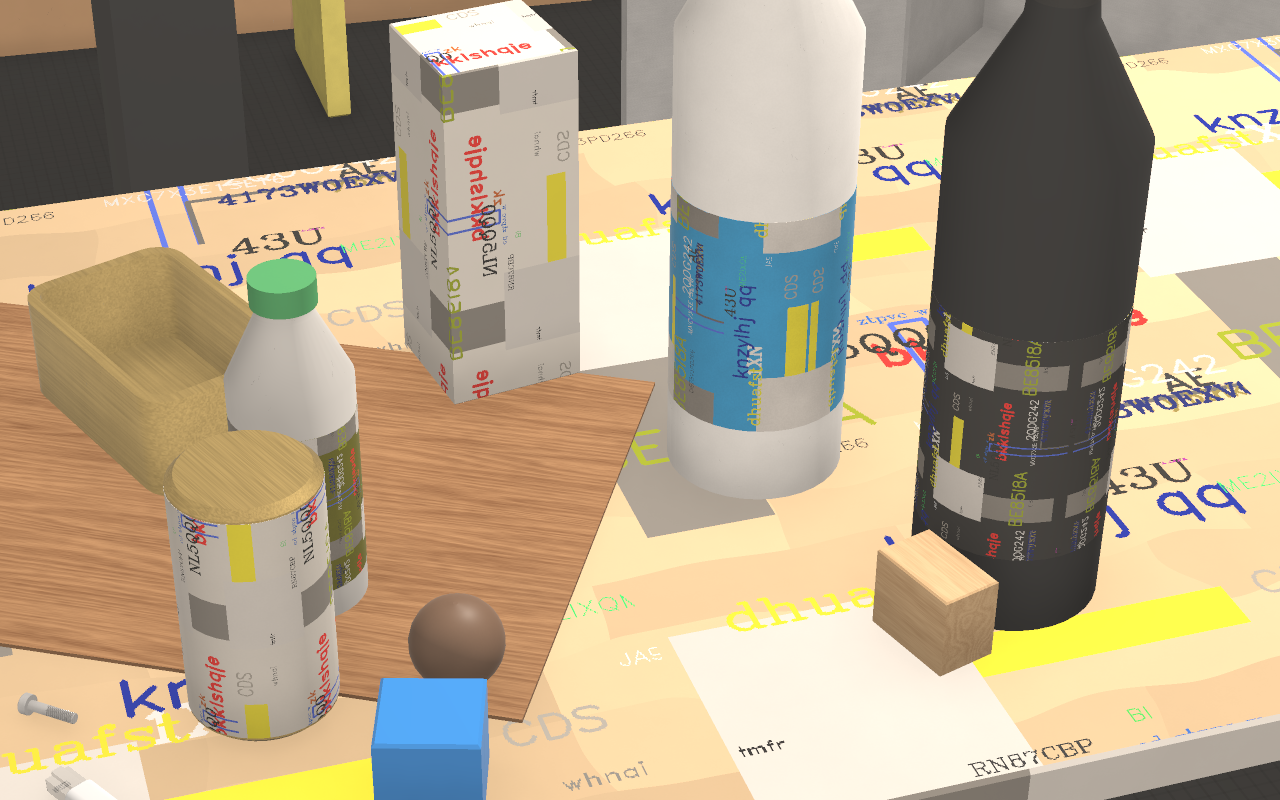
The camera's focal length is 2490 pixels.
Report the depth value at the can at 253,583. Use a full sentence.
Relative to the camera, the can at 253,583 sits at a depth of 101.7 centimetres.
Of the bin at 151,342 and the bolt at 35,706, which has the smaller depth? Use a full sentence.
Comparing how far the bin at 151,342 and the bolt at 35,706 are from the camera, the nearer is the bolt.
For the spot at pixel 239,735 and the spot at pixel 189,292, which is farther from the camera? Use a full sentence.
Of the spot at pixel 239,735 and the spot at pixel 189,292, the camera is farther from the spot at pixel 189,292.
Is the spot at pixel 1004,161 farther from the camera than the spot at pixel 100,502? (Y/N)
N
